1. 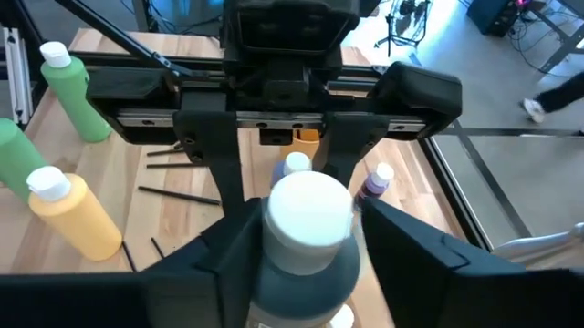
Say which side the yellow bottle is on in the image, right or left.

left

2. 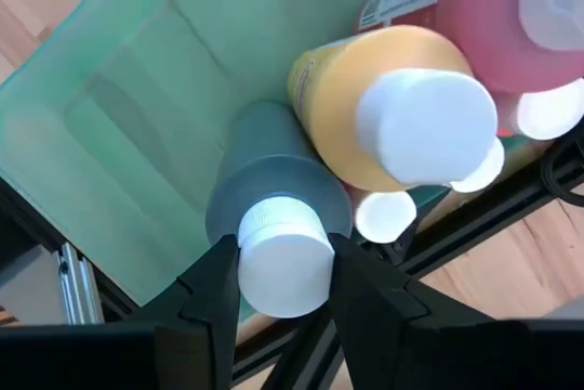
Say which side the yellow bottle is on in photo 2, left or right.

right

